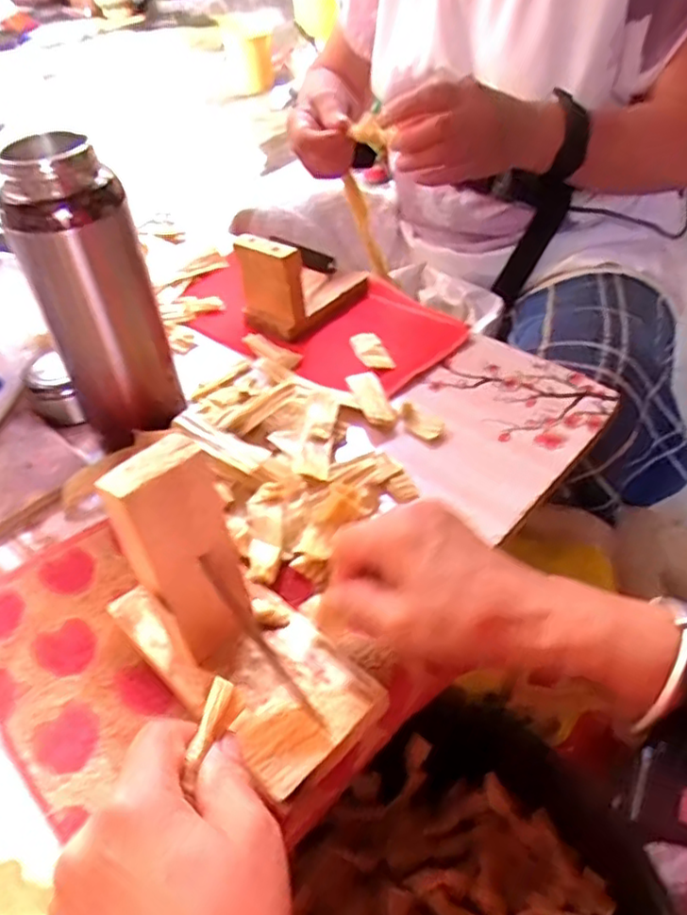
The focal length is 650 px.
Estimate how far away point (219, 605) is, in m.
0.265
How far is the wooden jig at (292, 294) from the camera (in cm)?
57.6
